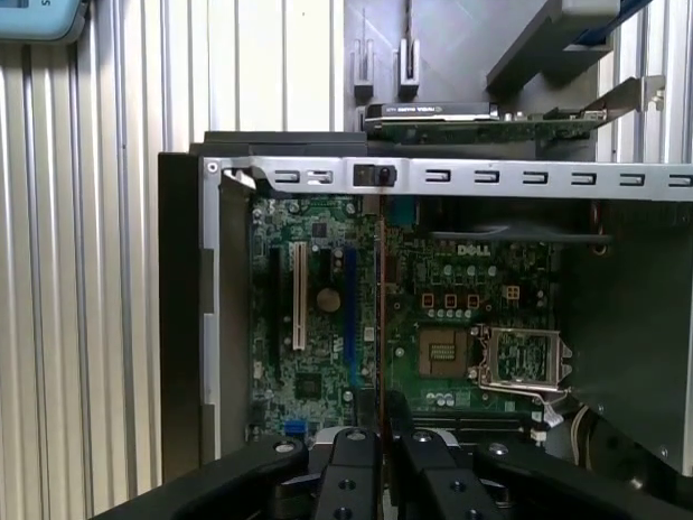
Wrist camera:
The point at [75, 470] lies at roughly 0.393 metres from the camera.
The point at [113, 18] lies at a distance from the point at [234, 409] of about 0.336 metres.
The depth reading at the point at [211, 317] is 0.214 metres.
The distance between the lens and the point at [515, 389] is 0.350 metres.
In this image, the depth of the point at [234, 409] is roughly 0.334 metres.
